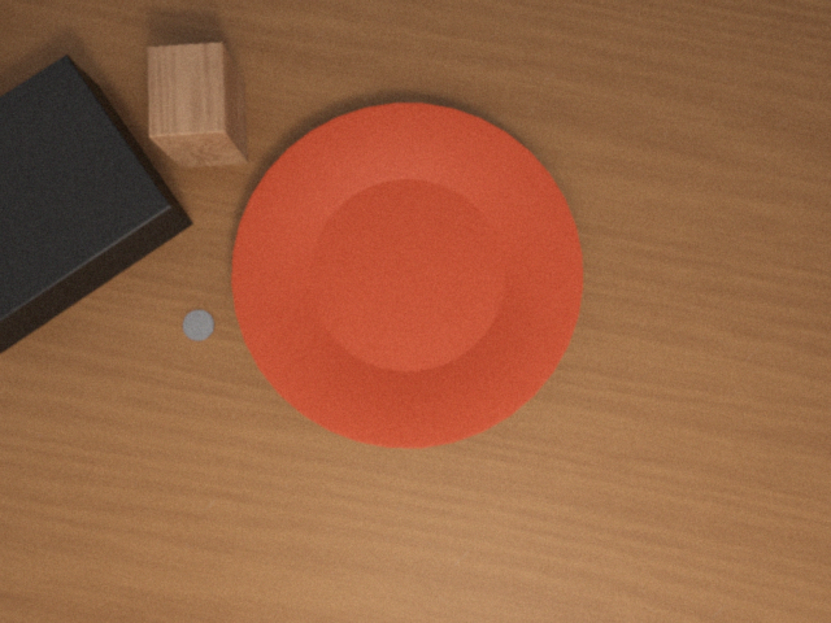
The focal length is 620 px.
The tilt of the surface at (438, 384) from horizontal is 19°.
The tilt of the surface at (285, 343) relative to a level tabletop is 14°.
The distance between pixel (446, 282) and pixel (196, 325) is 0.169 m.
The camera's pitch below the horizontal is 83°.
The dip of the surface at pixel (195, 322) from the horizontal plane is 0°.
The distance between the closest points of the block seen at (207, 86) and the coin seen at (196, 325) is 0.100 m.
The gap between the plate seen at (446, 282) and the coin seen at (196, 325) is 0.024 m.
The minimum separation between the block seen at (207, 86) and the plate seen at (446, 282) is 0.021 m.
